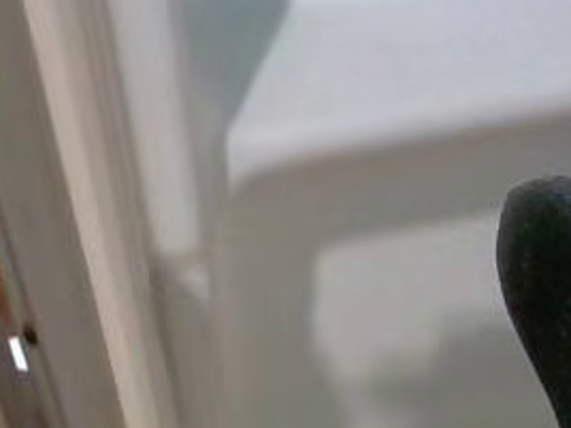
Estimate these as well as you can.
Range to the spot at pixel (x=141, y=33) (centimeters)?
around 15.1 cm
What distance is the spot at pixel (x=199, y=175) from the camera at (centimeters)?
around 17.3 cm
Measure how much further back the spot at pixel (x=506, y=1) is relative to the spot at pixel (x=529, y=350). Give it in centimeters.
around 9.5 cm
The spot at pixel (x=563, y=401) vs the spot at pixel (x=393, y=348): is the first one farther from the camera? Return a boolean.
false
